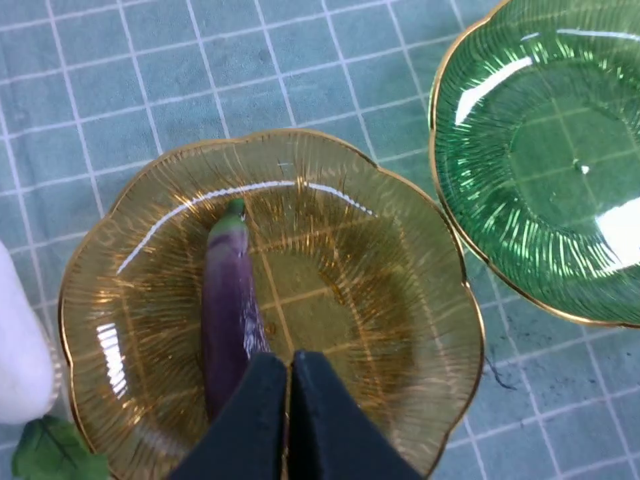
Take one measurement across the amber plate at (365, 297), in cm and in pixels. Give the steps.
True span ≈ 24.7 cm
Edge pixels: (59, 306), (474, 299)
Span in pixels = √((474 − 59)² + (306 − 299)²) = 415 px
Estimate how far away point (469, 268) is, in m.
0.411
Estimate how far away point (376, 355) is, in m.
0.393
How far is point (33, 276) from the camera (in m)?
0.388
